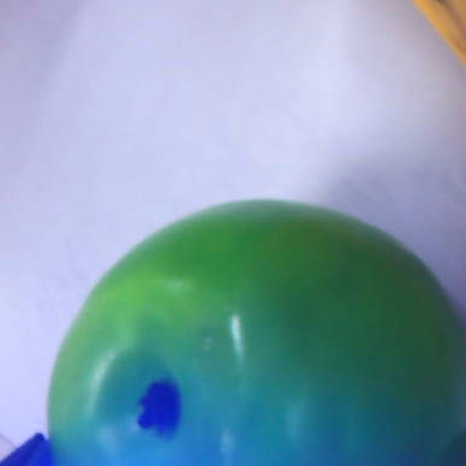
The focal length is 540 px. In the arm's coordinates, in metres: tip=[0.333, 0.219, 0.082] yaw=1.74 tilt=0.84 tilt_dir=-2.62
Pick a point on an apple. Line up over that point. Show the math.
Apple: at (267, 364)
Spot straight below the gripper: (264, 442)
Gap right in the image ~ 0.009 m
Gap up in the image ~ 0.014 m
Image right, in the arm's axes = (cos(yaw), sin(yaw)) = (cos(1.74), sin(1.74)) = (-0.168, 0.986)
Image up, in the arm's axes = (-sin(yaw), cos(yaw)) = (-0.986, -0.168)
Move = gap right * image right + gap up * image up = 0.009 * (-0.168, 0.986) + 0.014 * (-0.986, -0.168) = (-0.015, 0.007) m
New position = tip + move = (0.333, 0.219) + (-0.015, 0.007) = (0.318, 0.226) m
Length of the move = sqrt((-0.015)**2 + 0.007**2) = 0.017 m
Lined up already (within 0.02 m)? 0.017 < 0.02, so yes
